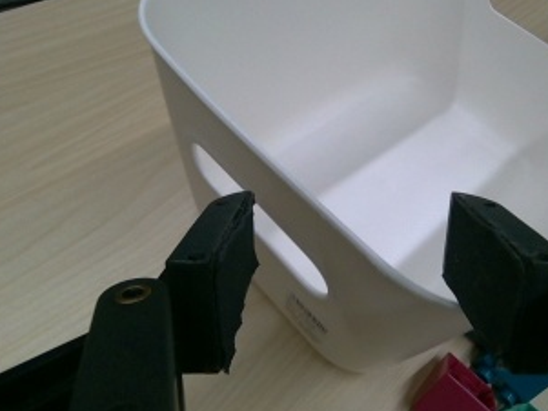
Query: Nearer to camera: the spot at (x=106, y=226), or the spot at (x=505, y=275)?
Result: spot at (x=505, y=275)
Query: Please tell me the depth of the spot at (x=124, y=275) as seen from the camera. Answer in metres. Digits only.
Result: 0.252
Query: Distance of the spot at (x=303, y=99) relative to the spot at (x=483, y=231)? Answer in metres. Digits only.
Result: 0.233
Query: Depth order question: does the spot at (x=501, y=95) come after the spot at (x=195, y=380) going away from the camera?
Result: yes
